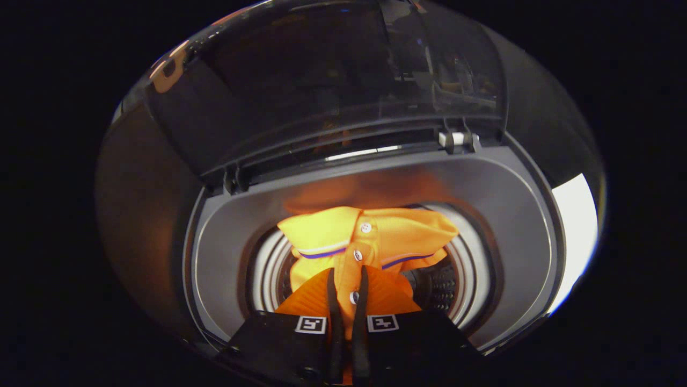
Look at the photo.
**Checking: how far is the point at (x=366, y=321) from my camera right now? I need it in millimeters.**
It's about 65 mm away.

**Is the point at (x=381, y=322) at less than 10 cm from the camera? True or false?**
true

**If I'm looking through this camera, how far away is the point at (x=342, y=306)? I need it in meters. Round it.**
Estimated at 0.08 m.

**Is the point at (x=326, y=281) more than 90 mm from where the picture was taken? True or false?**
true

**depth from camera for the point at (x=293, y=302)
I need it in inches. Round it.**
3 in from the camera.

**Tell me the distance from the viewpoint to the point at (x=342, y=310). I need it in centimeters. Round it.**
Maybe 8 cm.

